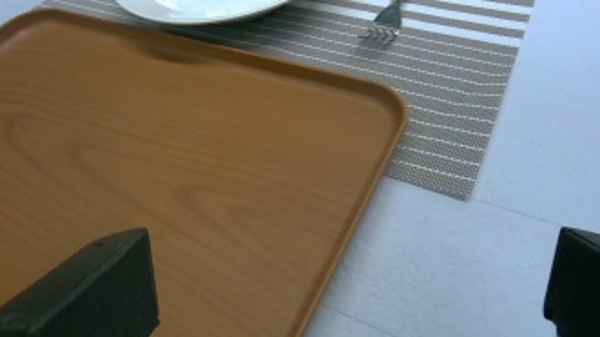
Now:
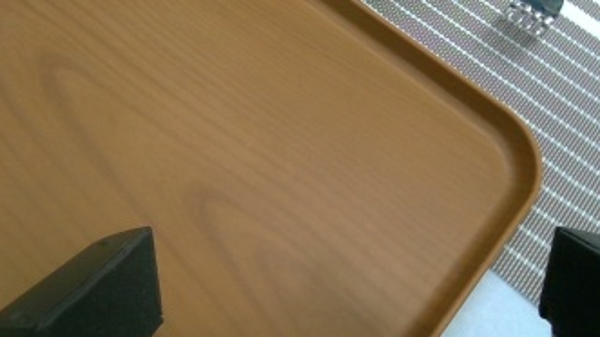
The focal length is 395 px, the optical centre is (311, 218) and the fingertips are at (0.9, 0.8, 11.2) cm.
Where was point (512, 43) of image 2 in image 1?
[375, 50]
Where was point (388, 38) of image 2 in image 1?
[289, 70]
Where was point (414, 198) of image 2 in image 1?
[329, 152]
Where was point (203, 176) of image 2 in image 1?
[185, 180]
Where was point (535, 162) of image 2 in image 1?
[402, 106]
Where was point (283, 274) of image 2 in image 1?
[250, 219]
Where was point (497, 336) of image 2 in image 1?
[412, 217]
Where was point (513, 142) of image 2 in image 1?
[387, 100]
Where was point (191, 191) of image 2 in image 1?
[178, 190]
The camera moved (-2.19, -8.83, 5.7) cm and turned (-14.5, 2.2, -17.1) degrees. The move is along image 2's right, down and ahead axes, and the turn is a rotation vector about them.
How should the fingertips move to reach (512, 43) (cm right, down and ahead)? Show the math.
Match in image 1: (375, 50)
Lens distortion: small
Without the rotation = (375, 50) rotated by (14.5, -2.2, 17.1) degrees = (437, -52)
Parallax in y = -52 - 43 = -95 px
Pixels from centre = -52 - 218 = -270 px
Depth = (focal length * move down - pixels from centre * move ahead) / parallax = (395 * (-8.83) - (-270) * 5.7) / (-95) = (-3487.85 - (-1539)) / (-95) = -1948.85 / (-95) = 20.5 cm
Right of the camera = (x - centre x) * depth / focal length = (512 - 311) * 20.5 / 395 = 10.4 cm
Down from the camera = (y - centre y) * depth / focal length = (43 - 218) * 20.5 / 395 = -9.1 cm
Offset = (right, down, depth) - fingertips = (10.4, -9.1, 20.5) - (0.9, 0.8, 11.2) = (9.5, -9.9, 9.3) cm
Is that point where the fingertips would close? no
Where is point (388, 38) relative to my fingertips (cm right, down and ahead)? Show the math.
Match in image 1: (289, 70)
Lens distortion: small
Without the rotation = (289, 70) rotated by (14.5, -2.2, 17.1) degrees = (337, -60)
Parallax in y = -60 - 38 = -98 px
Pixels from centre = -60 - 218 = -278 px
Depth = (focal length * move down - pixels from centre * move ahead) / parallax = (395 * (-8.83) - (-278) * 5.7) / (-98) = (-3487.85 - (-1584.6)) / (-98) = -1903.25 / (-98) = 19.4 cm
Right of the camera = (x - centre x) * depth / focal length = (388 - 311) * 19.4 / 395 = 3.8 cm
Down from the camera = (y - centre y) * depth / focal length = (38 - 218) * 19.4 / 395 = -8.8 cm
Offset = (right, down, depth) - fingertips = (3.8, -8.8, 19.4) - (0.9, 0.8, 11.2) = (2.9, -9.6, 8.2) cm
Is that point where the fingertips would close? no
